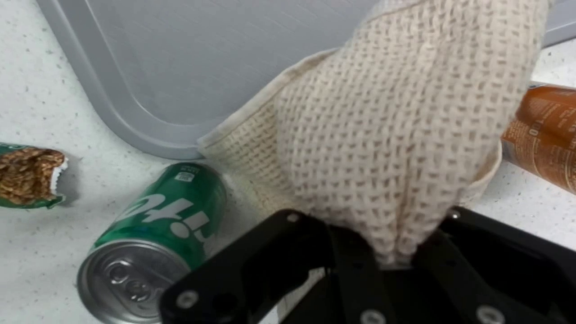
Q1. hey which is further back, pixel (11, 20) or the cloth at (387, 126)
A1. pixel (11, 20)

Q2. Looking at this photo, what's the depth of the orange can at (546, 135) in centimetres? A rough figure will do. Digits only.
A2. 18

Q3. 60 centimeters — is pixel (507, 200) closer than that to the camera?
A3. Yes.

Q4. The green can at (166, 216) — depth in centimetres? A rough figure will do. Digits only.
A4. 17

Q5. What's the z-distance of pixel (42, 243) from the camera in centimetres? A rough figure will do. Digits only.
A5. 26

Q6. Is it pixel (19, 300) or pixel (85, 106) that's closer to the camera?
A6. pixel (85, 106)

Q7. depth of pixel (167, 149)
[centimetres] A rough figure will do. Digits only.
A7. 22

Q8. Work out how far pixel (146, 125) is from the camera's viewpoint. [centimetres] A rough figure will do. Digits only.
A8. 22

